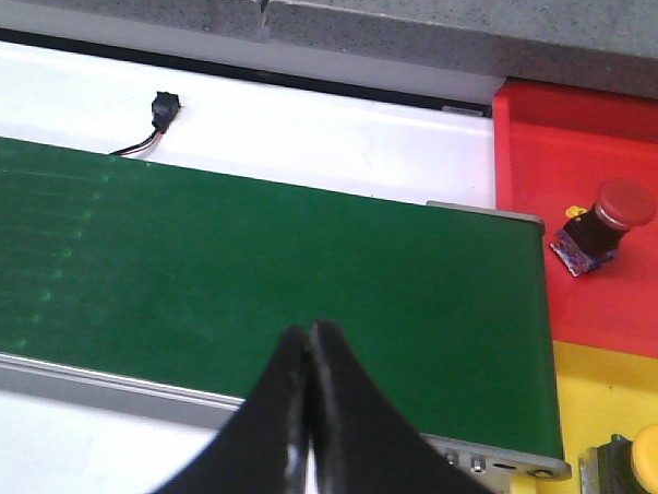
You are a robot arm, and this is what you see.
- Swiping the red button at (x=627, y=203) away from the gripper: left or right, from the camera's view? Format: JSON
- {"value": "right"}
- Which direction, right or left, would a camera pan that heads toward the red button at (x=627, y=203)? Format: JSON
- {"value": "right"}
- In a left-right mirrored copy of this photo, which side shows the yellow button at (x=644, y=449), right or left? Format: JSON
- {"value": "left"}
